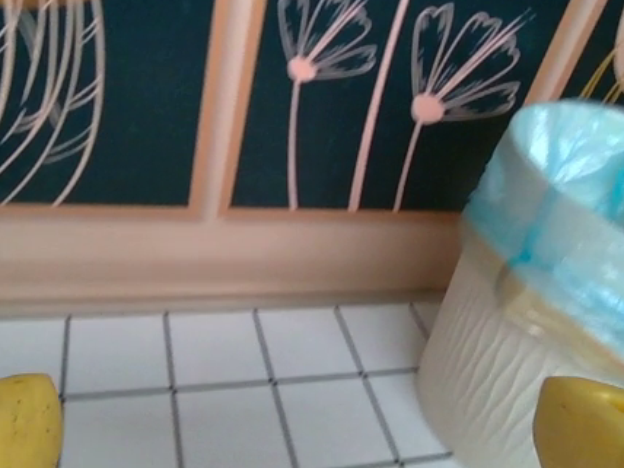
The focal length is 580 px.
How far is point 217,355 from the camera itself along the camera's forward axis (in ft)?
1.975

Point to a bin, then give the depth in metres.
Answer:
(583, 308), 0.394 metres

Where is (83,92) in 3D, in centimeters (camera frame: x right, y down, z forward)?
(-20.1, -12.4, 49.1)

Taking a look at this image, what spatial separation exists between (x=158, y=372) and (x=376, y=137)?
0.326 metres

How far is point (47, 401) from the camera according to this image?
0.300 ft

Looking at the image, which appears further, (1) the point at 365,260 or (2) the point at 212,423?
(1) the point at 365,260

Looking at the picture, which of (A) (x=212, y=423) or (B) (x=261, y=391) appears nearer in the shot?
(A) (x=212, y=423)

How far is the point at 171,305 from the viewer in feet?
2.102

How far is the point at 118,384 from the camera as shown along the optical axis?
0.549m

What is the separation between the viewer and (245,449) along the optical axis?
52.8 centimetres

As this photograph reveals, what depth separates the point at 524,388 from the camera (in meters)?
0.476

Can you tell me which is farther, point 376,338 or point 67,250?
point 376,338

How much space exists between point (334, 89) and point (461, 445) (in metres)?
0.358

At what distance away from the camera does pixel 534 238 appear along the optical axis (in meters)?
0.410

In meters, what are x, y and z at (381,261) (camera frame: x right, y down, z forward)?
(0.086, 0.034, 0.733)

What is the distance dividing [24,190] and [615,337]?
0.509 m

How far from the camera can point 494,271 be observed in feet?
1.435

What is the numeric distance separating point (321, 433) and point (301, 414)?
26mm
